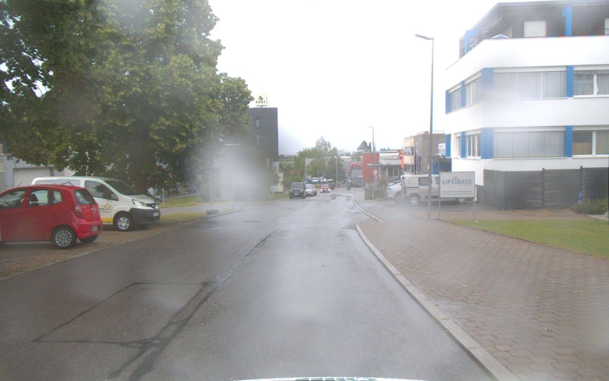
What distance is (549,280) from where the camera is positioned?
305 inches

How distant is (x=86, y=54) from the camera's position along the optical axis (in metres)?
10.4

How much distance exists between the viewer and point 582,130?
3255 cm

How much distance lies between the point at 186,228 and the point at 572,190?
19.0m

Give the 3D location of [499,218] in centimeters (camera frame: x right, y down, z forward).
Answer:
(808, 125, 2182)

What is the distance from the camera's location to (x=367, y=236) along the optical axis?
15.6 meters

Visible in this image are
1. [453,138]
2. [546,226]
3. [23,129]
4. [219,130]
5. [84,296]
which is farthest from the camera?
[453,138]

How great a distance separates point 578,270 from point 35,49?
9.99 meters

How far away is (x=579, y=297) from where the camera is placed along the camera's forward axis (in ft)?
21.7

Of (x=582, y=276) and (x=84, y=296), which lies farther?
(x=582, y=276)

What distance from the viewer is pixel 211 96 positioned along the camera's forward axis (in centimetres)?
2042

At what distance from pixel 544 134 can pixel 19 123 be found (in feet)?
88.6

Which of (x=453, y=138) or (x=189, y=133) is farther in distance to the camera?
(x=453, y=138)

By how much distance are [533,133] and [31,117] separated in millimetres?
26430

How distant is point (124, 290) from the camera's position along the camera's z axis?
7.44 m

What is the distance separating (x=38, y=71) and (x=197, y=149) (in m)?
8.46

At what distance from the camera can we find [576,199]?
1002 inches

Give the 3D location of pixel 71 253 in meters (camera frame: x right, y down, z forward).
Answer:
(-5.44, 1.43, 11.73)

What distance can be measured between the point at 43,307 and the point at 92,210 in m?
7.26

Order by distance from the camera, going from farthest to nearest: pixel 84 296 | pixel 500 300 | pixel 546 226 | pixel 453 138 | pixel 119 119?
pixel 453 138
pixel 546 226
pixel 119 119
pixel 84 296
pixel 500 300

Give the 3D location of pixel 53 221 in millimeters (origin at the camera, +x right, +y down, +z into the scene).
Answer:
(-6283, 804, 12587)

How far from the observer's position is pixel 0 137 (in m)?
9.67

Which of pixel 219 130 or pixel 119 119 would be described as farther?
pixel 219 130
